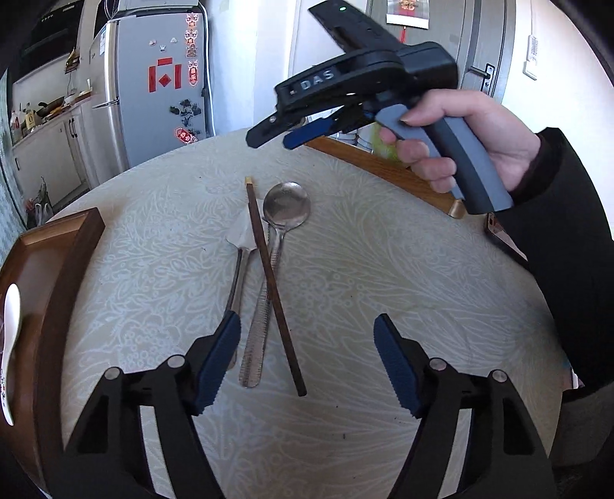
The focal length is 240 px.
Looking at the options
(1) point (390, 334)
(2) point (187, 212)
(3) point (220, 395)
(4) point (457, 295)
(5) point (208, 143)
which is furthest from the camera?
(5) point (208, 143)

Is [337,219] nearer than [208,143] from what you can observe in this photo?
Yes

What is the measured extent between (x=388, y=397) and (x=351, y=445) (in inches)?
1.48

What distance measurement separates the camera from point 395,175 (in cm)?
30.4

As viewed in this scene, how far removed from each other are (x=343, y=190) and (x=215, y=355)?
0.24m

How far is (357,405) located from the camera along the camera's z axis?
11.4 centimetres

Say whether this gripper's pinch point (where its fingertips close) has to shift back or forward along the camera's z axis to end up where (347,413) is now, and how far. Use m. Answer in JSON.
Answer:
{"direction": "back", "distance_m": 0.020}

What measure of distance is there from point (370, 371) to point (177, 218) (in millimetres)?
222

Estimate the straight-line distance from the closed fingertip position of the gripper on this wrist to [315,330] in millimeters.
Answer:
25

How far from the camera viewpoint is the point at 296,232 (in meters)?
0.21

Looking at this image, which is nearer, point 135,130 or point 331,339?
point 331,339

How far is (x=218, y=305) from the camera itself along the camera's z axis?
153mm

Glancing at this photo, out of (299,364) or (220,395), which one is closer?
(220,395)

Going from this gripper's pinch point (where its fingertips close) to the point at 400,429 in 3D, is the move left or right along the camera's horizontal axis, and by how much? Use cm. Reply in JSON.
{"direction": "right", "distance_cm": 5.7}

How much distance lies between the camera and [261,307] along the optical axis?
15.7cm

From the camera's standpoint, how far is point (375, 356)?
0.451ft

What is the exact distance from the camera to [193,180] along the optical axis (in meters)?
0.27

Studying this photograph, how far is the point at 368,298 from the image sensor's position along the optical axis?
0.17 metres

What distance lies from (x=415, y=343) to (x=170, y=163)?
0.39 meters

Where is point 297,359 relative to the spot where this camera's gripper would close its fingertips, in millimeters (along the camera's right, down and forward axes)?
(-4, 29, 3)

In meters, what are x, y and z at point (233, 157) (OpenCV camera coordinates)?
(-0.109, -0.147, 0.326)

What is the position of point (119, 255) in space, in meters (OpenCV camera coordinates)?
(-0.176, 0.001, 0.172)

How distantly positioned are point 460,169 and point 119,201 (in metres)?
0.37

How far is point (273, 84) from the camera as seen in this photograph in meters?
0.72

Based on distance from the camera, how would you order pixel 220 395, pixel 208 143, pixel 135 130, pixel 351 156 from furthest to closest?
pixel 135 130 > pixel 208 143 > pixel 351 156 > pixel 220 395

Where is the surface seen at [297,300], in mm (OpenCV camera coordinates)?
(-5, 32, 164)

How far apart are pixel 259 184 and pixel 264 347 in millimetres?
198
